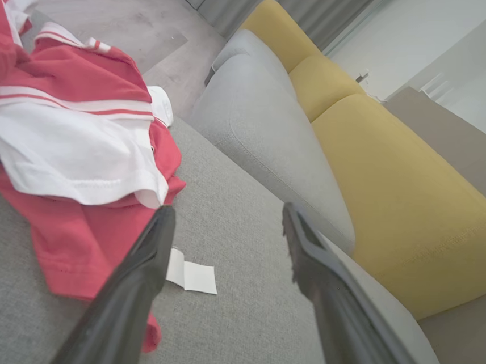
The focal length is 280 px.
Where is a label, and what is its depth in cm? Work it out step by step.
Location: (191, 275)
Edges: (185, 289), (198, 264)
Apparent span = sqrt((198 - 185)**2 + (289 - 264)**2) = 28 px
True span ~ 2.5 cm
Distance = focal length * true span / apparent span = 280 * 2.5 / 28 = 25.0 cm
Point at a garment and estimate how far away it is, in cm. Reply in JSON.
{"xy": [50, 126], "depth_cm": 16.6}
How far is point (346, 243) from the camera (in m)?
0.814
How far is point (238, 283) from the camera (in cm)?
26.7
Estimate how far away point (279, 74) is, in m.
1.912
